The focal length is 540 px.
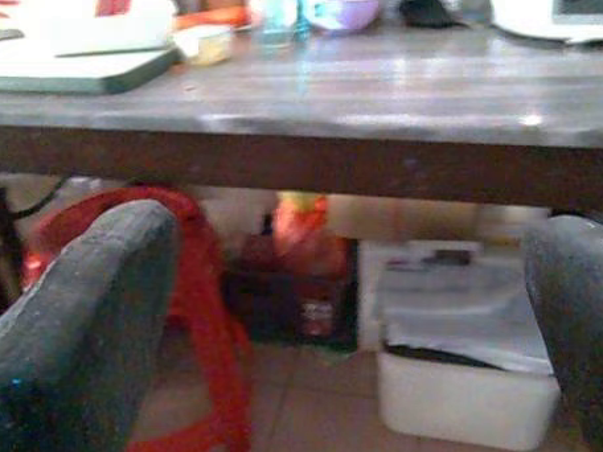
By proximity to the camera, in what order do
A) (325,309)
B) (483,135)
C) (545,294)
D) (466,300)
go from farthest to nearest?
(325,309) → (466,300) → (483,135) → (545,294)

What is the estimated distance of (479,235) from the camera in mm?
1077

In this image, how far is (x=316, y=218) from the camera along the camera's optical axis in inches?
46.25

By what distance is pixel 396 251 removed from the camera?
1.091 m

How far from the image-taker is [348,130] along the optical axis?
503 mm

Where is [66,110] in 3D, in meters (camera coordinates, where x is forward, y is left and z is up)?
(0.584, 0.261, 0.128)

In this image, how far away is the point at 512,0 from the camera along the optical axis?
789mm

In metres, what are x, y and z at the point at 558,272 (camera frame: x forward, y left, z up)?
(0.090, -0.043, -0.008)

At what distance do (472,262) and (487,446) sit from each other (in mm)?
342

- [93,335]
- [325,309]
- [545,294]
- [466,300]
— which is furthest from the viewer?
[325,309]

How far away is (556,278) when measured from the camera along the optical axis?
91 millimetres

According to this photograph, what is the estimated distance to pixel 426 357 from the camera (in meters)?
0.927

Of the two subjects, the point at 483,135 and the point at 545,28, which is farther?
the point at 545,28

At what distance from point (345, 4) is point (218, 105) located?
456 millimetres

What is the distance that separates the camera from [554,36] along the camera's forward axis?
771 millimetres

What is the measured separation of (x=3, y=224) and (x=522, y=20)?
1.025m

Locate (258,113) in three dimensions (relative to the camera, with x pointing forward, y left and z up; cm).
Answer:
(53.1, 4.3, 11.3)

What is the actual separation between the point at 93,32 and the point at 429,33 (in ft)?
1.774

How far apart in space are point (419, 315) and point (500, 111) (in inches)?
20.43

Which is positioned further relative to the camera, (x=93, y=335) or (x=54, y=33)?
(x=54, y=33)

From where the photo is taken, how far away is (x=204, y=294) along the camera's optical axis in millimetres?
846

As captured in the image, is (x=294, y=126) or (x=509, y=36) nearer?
(x=294, y=126)

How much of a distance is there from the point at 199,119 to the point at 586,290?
490mm
